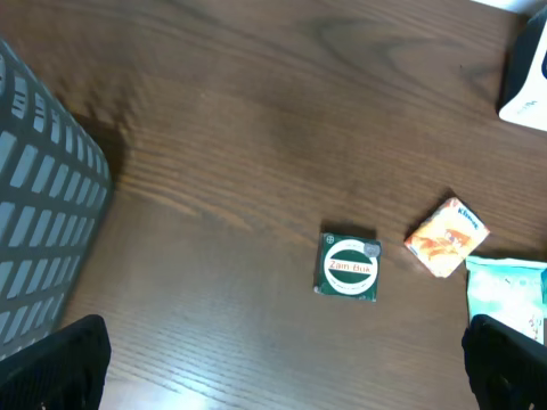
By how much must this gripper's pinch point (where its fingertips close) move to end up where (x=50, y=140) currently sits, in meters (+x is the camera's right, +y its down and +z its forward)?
(-0.146, -0.076, 0.148)

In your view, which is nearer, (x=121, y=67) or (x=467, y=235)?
(x=467, y=235)

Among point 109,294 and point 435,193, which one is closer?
point 109,294

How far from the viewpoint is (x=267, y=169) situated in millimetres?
419

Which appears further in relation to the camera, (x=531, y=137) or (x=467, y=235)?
(x=531, y=137)

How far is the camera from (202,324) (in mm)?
393

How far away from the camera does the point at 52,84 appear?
0.425m

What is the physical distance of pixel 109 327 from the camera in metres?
0.389

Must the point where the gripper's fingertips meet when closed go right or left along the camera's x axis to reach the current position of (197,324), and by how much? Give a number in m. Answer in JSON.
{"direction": "left", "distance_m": 0.081}

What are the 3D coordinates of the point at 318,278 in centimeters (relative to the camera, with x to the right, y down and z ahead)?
(4.7, 7.6, 38.3)

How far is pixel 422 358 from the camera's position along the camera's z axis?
1.296ft

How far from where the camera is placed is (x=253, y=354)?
0.390 metres

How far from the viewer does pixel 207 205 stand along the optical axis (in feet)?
1.348

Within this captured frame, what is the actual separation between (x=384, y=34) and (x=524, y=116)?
191mm

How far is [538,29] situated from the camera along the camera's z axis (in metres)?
0.389

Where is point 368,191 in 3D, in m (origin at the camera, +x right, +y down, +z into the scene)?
(0.108, -0.015, 0.420)

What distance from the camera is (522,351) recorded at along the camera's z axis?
0.071 m

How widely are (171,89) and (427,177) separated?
0.313m

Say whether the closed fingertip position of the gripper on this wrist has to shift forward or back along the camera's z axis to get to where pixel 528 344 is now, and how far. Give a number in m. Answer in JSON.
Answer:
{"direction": "back", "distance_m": 0.021}

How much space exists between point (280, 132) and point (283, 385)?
27.6 cm

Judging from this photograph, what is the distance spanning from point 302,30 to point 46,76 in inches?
11.93

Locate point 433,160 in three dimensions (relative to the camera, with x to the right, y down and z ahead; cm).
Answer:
(18.7, -5.3, 42.8)

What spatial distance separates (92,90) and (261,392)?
38.2 centimetres

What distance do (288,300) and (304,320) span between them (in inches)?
1.09

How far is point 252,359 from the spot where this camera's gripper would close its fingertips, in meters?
0.322
